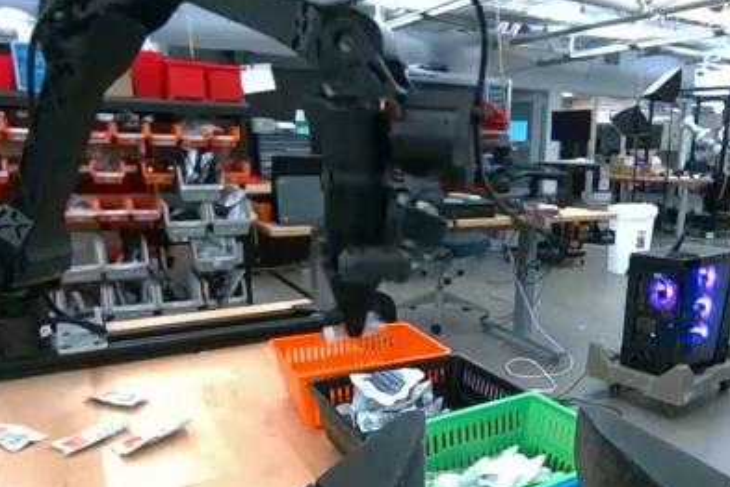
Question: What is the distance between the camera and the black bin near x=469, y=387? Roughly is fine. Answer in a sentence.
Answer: The camera is separated from the black bin by 56 cm.

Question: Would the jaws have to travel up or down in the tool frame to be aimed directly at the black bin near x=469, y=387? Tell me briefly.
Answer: It's down in the gripper's frame.

